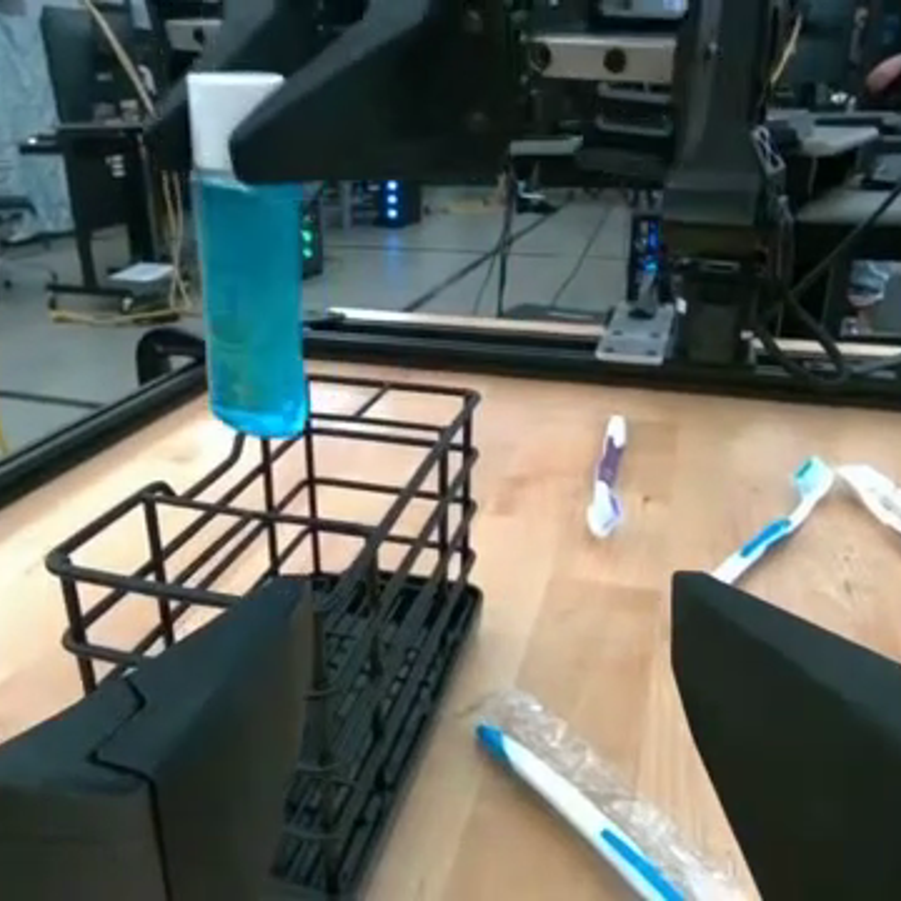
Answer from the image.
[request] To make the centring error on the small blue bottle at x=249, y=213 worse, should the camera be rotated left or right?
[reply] right
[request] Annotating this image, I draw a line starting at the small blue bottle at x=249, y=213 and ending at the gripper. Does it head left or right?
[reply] right
